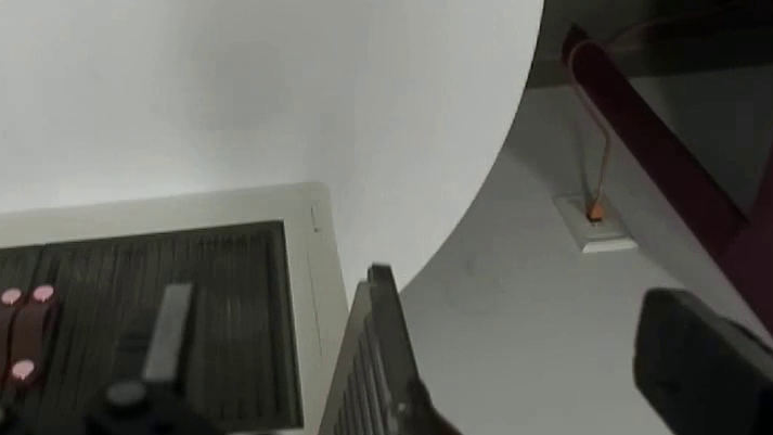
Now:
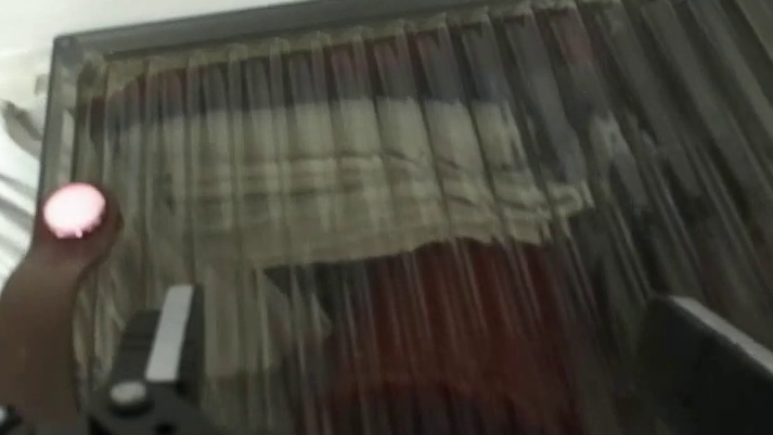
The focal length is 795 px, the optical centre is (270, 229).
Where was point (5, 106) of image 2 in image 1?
out of view
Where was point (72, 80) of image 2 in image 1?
out of view
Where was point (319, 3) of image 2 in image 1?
out of view
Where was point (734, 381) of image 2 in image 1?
on the gripper
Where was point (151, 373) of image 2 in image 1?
on the gripper
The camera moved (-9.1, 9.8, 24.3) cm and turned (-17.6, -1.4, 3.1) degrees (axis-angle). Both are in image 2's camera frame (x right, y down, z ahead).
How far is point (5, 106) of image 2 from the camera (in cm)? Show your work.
Match in image 1: out of view, so can't triangulate
Depth by eye ≈ 24.1 cm
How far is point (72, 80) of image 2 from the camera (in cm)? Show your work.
Match in image 1: out of view, so can't triangulate
Depth by eye ≈ 22.8 cm
